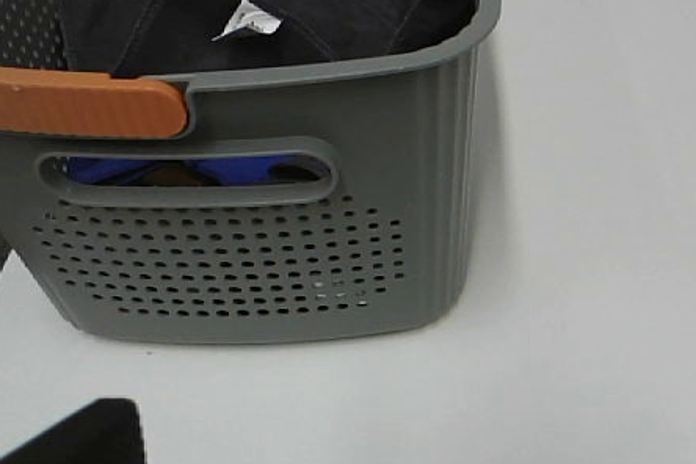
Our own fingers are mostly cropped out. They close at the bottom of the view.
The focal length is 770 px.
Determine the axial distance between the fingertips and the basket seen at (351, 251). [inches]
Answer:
roughly 9.3 inches
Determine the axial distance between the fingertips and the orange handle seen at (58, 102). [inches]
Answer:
roughly 6.6 inches
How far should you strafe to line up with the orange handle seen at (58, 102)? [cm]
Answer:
13.1 centimeters to the left
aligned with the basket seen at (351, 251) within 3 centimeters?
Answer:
no
